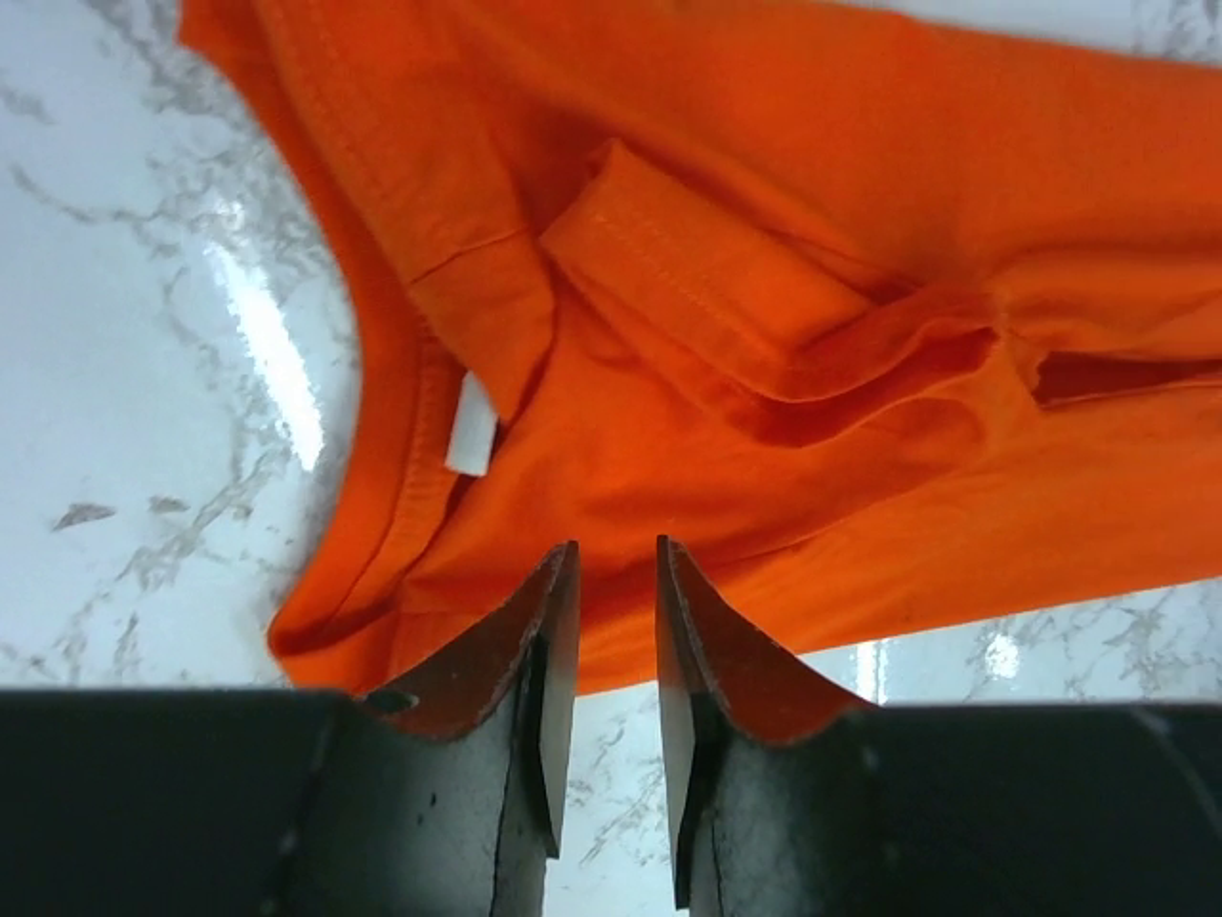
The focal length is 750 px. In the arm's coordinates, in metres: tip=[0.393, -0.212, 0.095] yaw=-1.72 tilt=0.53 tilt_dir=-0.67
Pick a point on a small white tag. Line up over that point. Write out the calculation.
Small white tag: at (472, 434)
Where the gripper would land: (553, 440)
Offset right in the image ≈ -0.021 m
Offset up in the image ≈ 0.005 m
Image right, in the arm's axes = (cos(yaw), sin(yaw)) = (cos(-1.72), sin(-1.72)) = (-0.149, -0.989)
Image up, in the arm's axes = (-sin(yaw), cos(yaw)) = (0.989, -0.149)
Move = offset right * image right + offset up * image up = -0.021 * (-0.149, -0.989) + 0.005 * (0.989, -0.149) = (0.008, 0.020) m
Goal = tip + move = (0.393, -0.212) + (0.008, 0.020) = (0.401, -0.192) m
Length of the move = sqrt(0.008^2 + 0.020^2) = 0.022 m
Lined up before moving (within 0.02 m)? 0.022 >= 0.02, so no
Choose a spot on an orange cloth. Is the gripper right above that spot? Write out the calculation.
Orange cloth: at (833, 297)
Where the gripper would land: (553, 440)
Offset right in the image ≈ 0.083 m
Offset up in the image ≈ 0.034 m
Image right, in the arm's axes = (cos(yaw), sin(yaw)) = (cos(-1.72), sin(-1.72)) = (-0.149, -0.989)
Image up, in the arm's axes = (-sin(yaw), cos(yaw)) = (0.989, -0.149)
Move = offset right * image right + offset up * image up = 0.083 * (-0.149, -0.989) + 0.034 * (0.989, -0.149) = (0.021, -0.087) m
Goal = tip + move = (0.393, -0.212) + (0.021, -0.087) = (0.414, -0.299) m
Length of the move = sqrt(0.021^2 + (-0.087)^2) = 0.089 m
Lined up (within 0.02 m)? 0.089 >= 0.02, so no
